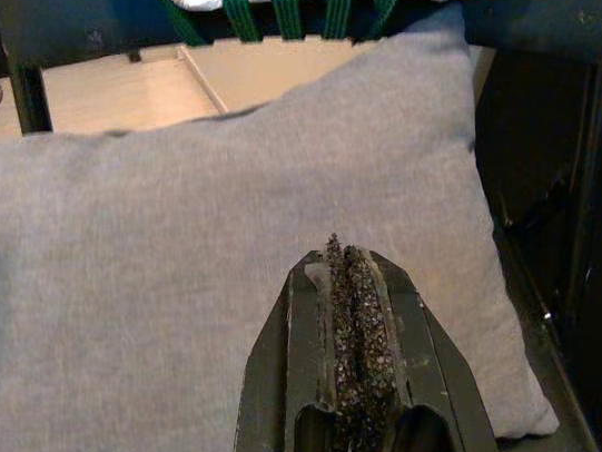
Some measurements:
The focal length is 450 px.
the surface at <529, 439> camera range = 0.297 m
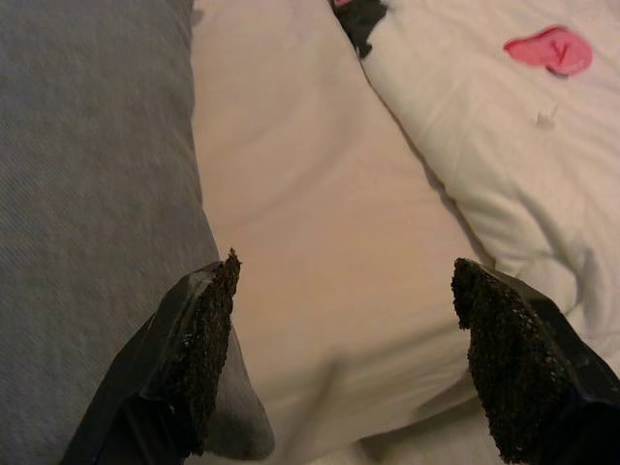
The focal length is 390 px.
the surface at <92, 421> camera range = 0.063 m
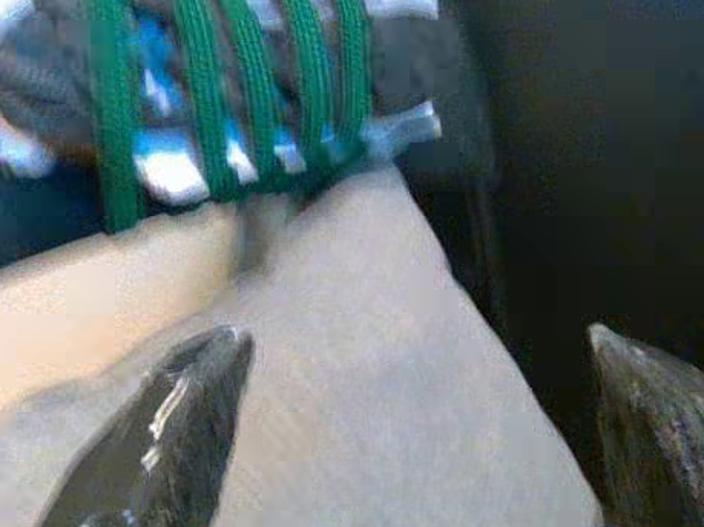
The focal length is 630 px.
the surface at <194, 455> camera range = 0.085 m
